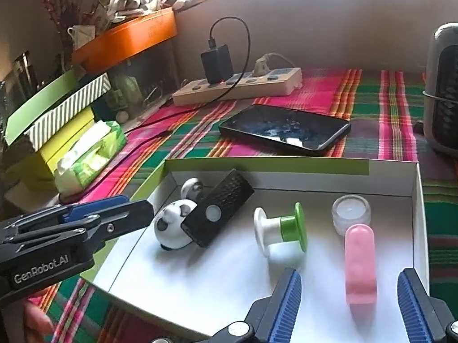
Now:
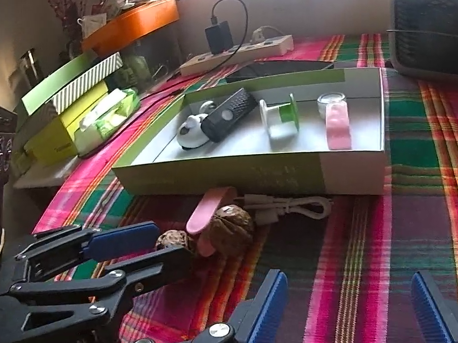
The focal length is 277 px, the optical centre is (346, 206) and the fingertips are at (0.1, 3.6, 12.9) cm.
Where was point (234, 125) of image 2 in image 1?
[223, 225]
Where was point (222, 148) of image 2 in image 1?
[207, 261]
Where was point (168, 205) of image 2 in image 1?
[148, 334]
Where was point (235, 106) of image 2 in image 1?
[223, 199]
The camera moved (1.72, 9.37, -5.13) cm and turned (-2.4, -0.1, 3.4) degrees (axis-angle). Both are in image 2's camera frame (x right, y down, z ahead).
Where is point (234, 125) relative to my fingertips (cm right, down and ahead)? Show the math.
In image 1: (223, 225)
Lens distortion: too large to triangulate
Estimated depth ≈ 26.0 cm
Right of the camera ≈ -11.6 cm
Down from the camera ≈ -8.3 cm
From the fingertips = (right, down, depth) − fingertips = (-11.6, -8.3, 26.0) − (0.1, 3.6, 12.9) = (-11.7, -11.9, 13.1) cm
Is that point where the fingertips would close? no
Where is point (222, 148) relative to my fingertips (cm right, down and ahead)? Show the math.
In image 1: (207, 261)
Lens distortion: too large to triangulate
Estimated depth ≈ 23.8 cm
Right of the camera ≈ -11.8 cm
Down from the camera ≈ -5.4 cm
From the fingertips = (right, down, depth) − fingertips = (-11.8, -5.4, 23.8) − (0.1, 3.6, 12.9) = (-11.9, -9.0, 10.9) cm
Is that point where the fingertips would close? no
